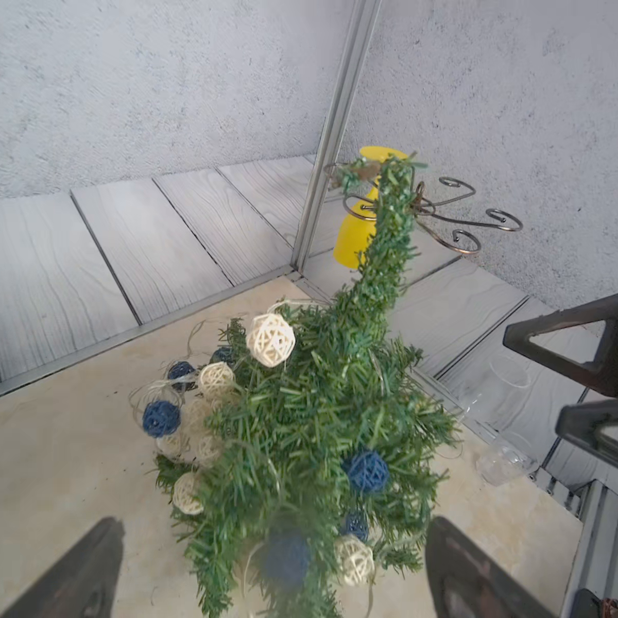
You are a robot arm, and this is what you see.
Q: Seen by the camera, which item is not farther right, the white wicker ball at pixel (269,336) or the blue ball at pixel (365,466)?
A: The white wicker ball
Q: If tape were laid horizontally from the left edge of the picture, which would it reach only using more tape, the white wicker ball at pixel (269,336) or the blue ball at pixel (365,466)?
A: The blue ball
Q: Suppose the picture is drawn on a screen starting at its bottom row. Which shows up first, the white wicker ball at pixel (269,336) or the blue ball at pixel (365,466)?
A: The blue ball
